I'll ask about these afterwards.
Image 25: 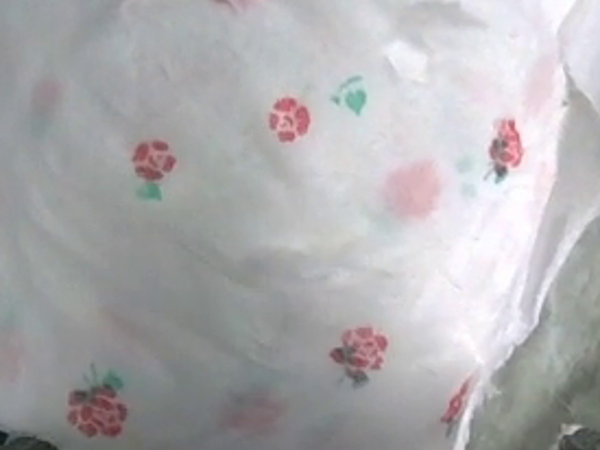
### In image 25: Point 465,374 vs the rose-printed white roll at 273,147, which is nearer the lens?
Looks like the rose-printed white roll at 273,147.

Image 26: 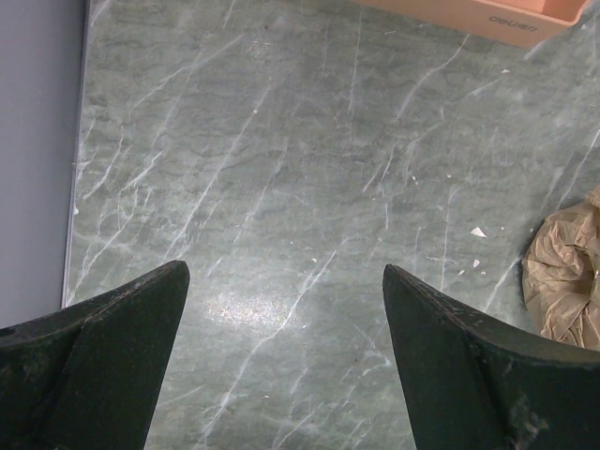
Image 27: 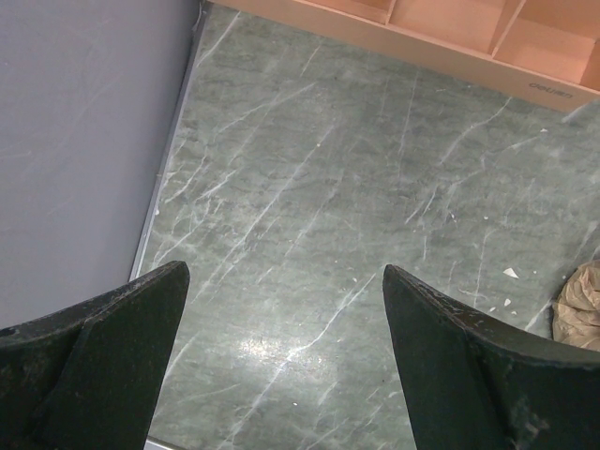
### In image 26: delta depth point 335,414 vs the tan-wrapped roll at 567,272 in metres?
About 0.06 m.

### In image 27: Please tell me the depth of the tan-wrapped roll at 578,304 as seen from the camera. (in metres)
The camera is 0.26 m from the tan-wrapped roll at 578,304.

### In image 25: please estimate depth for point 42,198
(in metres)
Roughly 0.13 m from the viewpoint.

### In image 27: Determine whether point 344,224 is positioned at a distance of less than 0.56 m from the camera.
yep

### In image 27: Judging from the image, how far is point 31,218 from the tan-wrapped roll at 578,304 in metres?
Approximately 0.38 m.

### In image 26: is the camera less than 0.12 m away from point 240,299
nope

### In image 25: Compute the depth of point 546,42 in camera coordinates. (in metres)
Roughly 0.14 m from the viewpoint.

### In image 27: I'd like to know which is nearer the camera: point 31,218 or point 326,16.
Pretty sure it's point 31,218.

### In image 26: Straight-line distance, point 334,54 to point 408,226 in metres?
Around 0.14 m, point to point.

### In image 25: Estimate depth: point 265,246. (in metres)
Point 265,246 sits about 0.12 m away.

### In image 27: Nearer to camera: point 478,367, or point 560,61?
Point 478,367 is closer to the camera.

